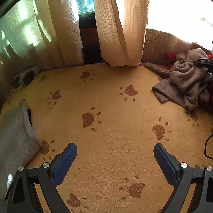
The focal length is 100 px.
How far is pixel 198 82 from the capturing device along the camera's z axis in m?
0.220

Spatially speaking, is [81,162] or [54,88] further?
[54,88]

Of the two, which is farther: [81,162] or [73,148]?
[81,162]

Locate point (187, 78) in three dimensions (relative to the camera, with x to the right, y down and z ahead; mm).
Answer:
(266, -102, 248)

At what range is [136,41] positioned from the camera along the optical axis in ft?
0.791

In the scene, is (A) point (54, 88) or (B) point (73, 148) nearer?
(B) point (73, 148)

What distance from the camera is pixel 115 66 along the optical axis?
35.0 centimetres

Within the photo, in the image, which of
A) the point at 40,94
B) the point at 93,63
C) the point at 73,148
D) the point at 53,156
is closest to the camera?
the point at 73,148

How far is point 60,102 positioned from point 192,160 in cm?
45.9

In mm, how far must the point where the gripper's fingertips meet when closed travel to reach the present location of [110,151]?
117

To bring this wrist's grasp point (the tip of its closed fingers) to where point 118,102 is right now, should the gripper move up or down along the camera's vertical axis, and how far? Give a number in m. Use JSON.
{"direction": "up", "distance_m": 0.057}

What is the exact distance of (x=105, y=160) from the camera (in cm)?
21.5

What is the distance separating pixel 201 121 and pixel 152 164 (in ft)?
0.785

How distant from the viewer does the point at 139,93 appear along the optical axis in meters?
0.309

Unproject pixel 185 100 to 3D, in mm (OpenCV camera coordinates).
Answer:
(262, -28, 263)

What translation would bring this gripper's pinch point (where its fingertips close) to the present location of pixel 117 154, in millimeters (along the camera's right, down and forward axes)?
(14, 69, 93)

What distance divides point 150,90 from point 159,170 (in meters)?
0.250

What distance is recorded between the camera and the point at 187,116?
0.815ft

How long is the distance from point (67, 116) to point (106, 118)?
0.118m

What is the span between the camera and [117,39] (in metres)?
0.236

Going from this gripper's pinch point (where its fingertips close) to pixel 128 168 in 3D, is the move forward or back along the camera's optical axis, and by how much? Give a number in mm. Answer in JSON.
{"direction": "forward", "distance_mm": 73}

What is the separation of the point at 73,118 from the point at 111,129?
0.115m

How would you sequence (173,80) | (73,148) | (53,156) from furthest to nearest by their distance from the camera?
(173,80) → (53,156) → (73,148)

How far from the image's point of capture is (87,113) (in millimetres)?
288

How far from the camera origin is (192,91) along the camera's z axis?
0.237m

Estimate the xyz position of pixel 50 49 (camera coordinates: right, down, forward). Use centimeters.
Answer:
(-22.5, -23.2, 30.9)

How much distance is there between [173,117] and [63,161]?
0.298 m
